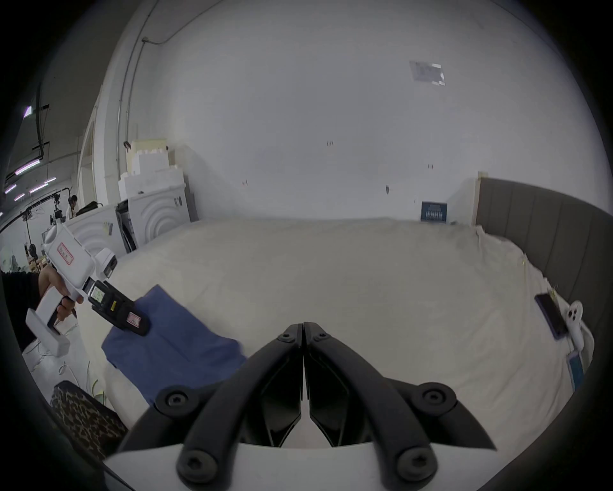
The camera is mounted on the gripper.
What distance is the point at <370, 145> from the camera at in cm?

Approximately 91.9 cm.

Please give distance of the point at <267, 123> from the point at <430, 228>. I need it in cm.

Approximately 119.3 cm.

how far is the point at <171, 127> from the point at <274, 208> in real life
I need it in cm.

Approximately 151.6 cm.

